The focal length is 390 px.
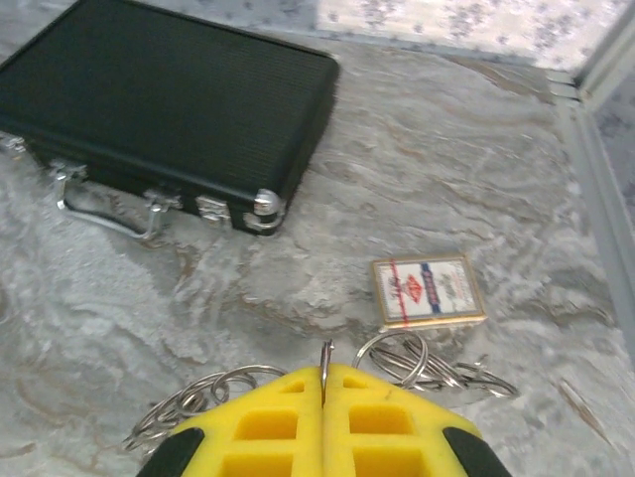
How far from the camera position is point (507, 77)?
0.507 metres

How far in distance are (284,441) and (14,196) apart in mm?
419

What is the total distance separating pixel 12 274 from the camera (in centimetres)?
32.5

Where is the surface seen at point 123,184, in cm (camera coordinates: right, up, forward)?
(-17.7, 4.9, 34.9)

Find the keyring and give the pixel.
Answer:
[324,354]

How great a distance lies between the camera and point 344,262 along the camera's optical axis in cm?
35.4

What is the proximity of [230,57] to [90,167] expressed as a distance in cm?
16.9

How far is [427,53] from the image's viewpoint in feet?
1.703

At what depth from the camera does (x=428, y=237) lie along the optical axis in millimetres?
374

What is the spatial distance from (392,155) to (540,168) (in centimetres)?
16.8

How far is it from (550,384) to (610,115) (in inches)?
16.02

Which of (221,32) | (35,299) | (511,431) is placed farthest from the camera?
(221,32)

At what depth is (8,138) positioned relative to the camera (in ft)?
1.102

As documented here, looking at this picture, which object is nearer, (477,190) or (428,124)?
(477,190)

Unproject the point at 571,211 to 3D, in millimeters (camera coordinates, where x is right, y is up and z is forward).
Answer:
(266, 29, 403)

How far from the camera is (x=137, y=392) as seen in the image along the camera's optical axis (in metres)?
0.287

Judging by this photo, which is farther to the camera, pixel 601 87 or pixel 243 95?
pixel 601 87

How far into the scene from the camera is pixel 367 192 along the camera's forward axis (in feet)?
1.297
